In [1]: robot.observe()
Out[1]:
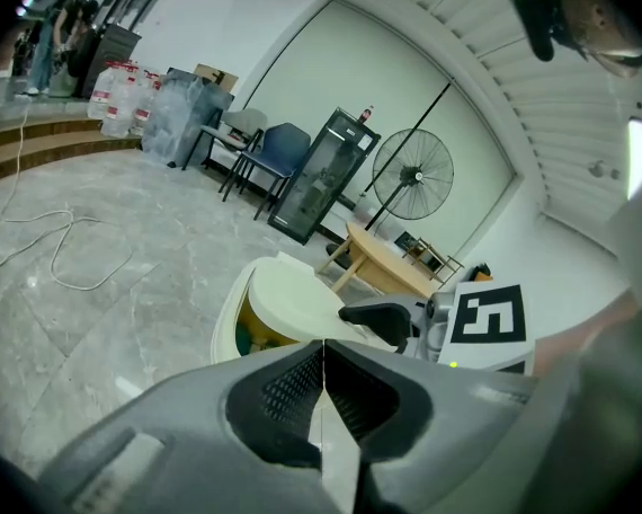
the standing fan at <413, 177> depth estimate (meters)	1.29
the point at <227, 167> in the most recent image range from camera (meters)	1.62
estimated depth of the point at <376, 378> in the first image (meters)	0.07
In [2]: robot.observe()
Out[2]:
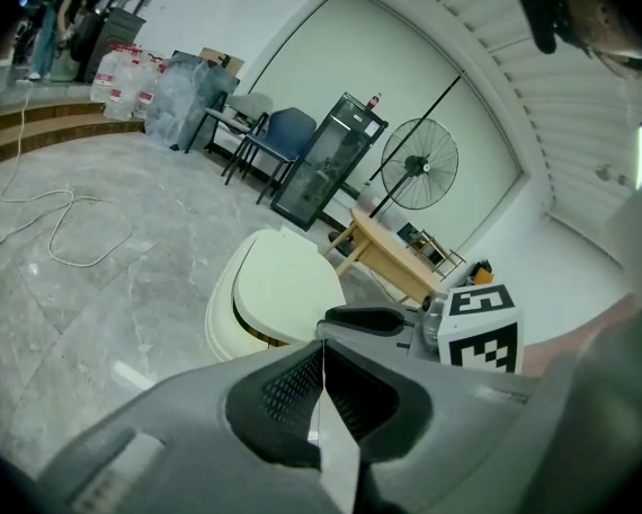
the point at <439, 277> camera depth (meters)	2.18
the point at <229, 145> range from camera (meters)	1.52
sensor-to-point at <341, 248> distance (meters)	1.59
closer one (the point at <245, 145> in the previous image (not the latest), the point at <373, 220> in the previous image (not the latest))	point at <245, 145> in the previous image (not the latest)
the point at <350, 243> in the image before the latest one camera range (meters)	1.04
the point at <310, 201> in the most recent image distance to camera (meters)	1.33
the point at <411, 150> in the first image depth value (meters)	1.19
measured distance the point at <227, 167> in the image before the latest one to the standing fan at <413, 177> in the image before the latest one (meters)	1.89
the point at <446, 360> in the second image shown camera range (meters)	0.09
